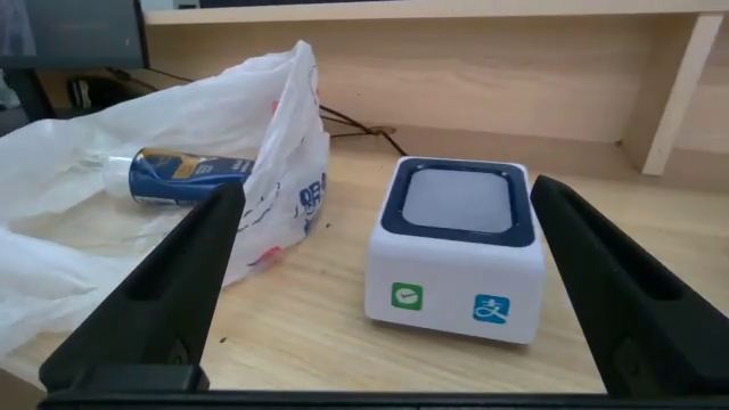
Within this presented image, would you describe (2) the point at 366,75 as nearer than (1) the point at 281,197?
No

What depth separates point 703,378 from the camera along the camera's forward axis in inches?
2.32

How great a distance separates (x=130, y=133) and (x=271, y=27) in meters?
0.276

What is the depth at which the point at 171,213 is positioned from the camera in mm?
352

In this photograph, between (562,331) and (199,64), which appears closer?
(562,331)

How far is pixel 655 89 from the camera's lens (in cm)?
40.5

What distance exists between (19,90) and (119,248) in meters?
0.548

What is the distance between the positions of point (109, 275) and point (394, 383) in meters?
0.165

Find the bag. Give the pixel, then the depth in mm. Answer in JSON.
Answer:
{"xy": [137, 228], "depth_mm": 334}

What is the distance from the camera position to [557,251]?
0.106 metres

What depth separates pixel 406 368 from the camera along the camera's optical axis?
0.662 feet

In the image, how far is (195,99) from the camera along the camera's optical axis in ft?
1.379

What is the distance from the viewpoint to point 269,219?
0.272 meters

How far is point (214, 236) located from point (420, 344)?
158mm

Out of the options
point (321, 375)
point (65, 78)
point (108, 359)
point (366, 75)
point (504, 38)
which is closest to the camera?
point (108, 359)

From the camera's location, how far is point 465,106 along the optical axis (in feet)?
1.756

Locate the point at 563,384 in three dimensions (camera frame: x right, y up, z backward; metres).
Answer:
(0.103, -0.093, -0.190)

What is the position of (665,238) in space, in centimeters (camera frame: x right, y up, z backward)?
(24.6, -2.8, -30.1)
